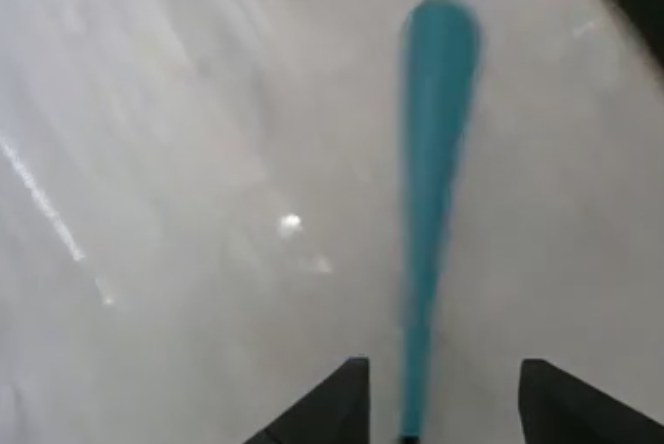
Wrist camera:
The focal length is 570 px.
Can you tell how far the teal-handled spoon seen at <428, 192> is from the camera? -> About 5.2 inches.
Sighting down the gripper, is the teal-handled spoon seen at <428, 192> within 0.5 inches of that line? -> No.
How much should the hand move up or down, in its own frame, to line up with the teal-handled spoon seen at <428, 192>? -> Up 1.2 inches.
